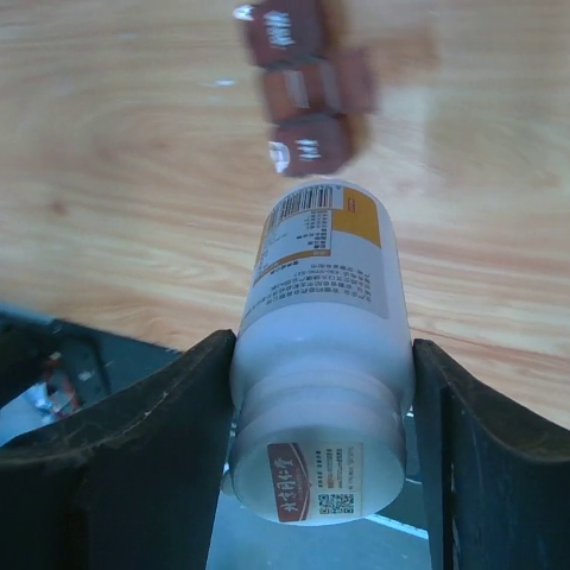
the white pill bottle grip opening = 0.043 m
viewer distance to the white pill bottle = 0.114 m
